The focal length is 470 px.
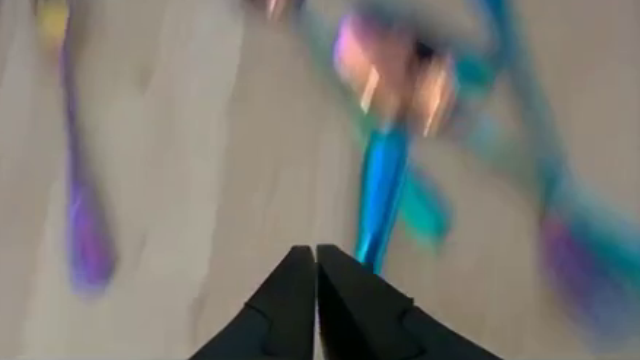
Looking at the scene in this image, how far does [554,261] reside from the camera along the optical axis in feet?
0.688

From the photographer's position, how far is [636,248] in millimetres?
208

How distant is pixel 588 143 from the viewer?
0.218m

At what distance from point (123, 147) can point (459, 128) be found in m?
0.166

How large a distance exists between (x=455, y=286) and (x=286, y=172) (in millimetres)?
91

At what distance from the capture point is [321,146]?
0.228 m

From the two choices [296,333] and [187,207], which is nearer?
[296,333]

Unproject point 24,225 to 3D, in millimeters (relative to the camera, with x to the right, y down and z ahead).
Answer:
(-157, 24, 234)

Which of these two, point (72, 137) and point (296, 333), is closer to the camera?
point (296, 333)

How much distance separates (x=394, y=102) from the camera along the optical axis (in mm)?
229

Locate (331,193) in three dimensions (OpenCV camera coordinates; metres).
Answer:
(0.005, 0.006, 0.224)

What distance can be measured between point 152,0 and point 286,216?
0.141 m

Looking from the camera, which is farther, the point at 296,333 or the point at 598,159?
the point at 598,159

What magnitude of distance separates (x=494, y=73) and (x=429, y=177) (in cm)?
5.7

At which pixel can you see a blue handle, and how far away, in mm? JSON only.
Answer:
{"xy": [381, 194], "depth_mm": 221}

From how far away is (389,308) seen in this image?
0.246 feet

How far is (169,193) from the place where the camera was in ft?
0.756

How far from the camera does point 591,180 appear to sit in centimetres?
21.5
